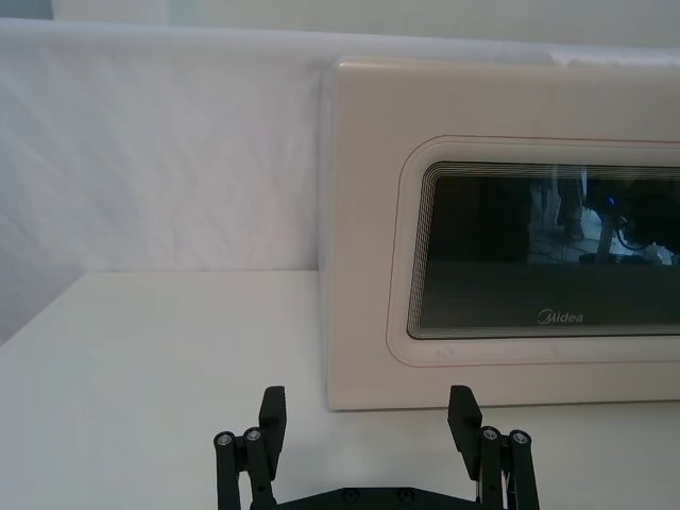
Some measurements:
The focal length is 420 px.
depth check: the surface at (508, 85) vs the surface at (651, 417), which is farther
surface at (651, 417)
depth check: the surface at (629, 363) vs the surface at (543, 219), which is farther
surface at (629, 363)
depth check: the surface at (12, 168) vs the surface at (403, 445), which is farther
surface at (12, 168)
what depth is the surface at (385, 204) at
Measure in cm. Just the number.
25
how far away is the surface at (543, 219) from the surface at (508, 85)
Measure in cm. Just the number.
9
